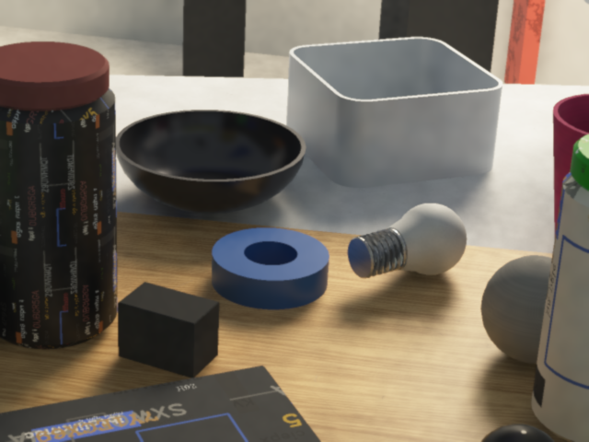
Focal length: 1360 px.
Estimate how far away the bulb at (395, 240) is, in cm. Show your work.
Real size ≈ 7.2 cm
Endpoints: (349, 243), (465, 237)
Size in pixels = √((465 - 349)² + (243 - 237)²) = 116 px
Depth = focal length · real size / size in pixels = 1360 · 7.2 / 116 = 84.4 cm
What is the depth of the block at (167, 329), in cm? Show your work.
Real size ≈ 5.5 cm
Endpoints: (118, 316), (217, 343)
Size in pixels = √((217 - 118)² + (343 - 316)²) = 103 px
Depth = focal length · real size / size in pixels = 1360 · 5.5 / 103 = 72.6 cm
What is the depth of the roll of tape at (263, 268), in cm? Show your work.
Real size ≈ 6.8 cm
Endpoints: (212, 268), (328, 268)
Size in pixels = 328 - 212 = 116 px
Depth = focal length · real size / size in pixels = 1360 · 6.8 / 116 = 79.7 cm
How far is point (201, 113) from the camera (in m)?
0.959
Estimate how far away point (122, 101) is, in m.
1.081
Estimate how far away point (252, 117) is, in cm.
95.5
